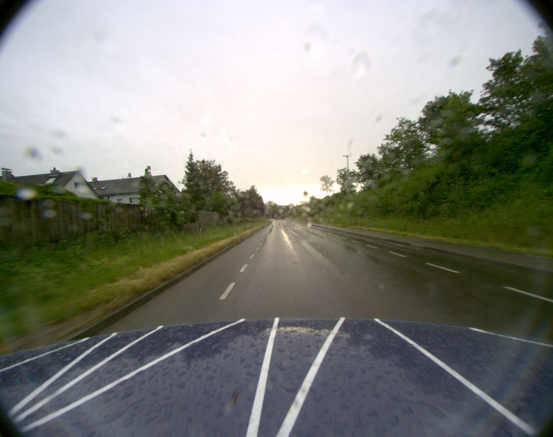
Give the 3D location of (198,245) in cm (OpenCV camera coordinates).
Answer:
(-401, 124, 982)

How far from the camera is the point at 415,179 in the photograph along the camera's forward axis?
15692 millimetres

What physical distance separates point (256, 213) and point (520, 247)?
2150 inches

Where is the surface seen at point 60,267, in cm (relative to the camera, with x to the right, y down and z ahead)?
(-635, 137, 568)

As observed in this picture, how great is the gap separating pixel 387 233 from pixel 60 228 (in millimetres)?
16554

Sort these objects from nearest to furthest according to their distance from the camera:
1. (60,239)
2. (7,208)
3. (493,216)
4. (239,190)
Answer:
(7,208), (60,239), (493,216), (239,190)

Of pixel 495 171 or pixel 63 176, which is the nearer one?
pixel 495 171

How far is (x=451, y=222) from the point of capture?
11.1m

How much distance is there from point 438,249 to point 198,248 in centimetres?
1052

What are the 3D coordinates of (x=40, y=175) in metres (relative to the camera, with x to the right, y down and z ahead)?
(-28.38, -5.35, 23.21)

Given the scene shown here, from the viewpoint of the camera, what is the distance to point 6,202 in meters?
5.50

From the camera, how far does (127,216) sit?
9.84 metres

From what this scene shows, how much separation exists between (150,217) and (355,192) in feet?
136

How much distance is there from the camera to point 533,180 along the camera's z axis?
9.69m

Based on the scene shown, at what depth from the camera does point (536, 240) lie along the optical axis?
23.0ft

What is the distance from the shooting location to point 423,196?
1265 cm

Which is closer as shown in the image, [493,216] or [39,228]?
[39,228]

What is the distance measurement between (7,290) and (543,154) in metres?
21.7

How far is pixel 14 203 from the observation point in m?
5.68

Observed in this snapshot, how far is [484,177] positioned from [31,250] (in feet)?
66.5

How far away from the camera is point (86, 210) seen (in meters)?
7.68

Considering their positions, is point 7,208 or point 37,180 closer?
point 7,208

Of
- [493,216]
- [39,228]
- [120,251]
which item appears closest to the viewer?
[39,228]
